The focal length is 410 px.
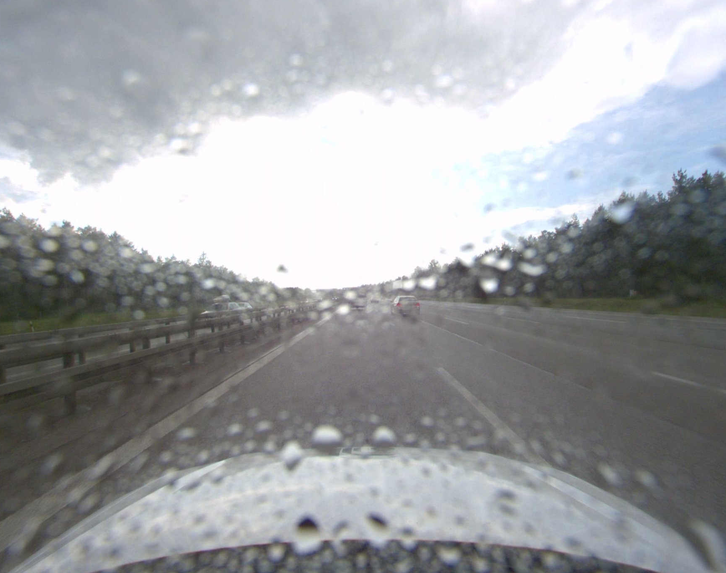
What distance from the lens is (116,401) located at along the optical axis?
6026mm

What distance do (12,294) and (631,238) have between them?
80.6 meters

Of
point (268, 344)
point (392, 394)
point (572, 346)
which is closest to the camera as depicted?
point (392, 394)

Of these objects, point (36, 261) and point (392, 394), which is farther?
point (36, 261)

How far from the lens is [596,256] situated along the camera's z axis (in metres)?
58.2

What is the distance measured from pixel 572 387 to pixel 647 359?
384 cm

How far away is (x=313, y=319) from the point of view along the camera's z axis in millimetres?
28124

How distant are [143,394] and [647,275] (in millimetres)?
52369

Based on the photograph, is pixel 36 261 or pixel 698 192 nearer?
pixel 698 192

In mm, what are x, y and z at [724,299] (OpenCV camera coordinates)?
(29817, 1136, 34050)

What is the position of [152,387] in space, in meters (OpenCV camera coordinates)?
(-3.72, 1.76, 7.06)

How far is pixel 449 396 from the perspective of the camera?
6051 millimetres

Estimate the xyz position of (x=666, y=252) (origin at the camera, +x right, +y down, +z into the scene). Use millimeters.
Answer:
(33121, -3673, 45067)

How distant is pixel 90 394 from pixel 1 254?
59.7 metres

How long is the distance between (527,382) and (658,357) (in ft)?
14.4

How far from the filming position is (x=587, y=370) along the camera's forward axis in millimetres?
7934

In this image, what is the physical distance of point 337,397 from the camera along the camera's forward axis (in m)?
6.08

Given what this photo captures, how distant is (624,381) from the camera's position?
22.7 feet

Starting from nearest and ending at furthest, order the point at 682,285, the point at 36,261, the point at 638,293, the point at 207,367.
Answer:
the point at 207,367
the point at 682,285
the point at 638,293
the point at 36,261

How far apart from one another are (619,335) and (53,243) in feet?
226

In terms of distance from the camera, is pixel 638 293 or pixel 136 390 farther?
pixel 638 293

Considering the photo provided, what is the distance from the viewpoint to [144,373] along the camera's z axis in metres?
7.35

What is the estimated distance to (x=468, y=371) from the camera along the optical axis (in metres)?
7.95
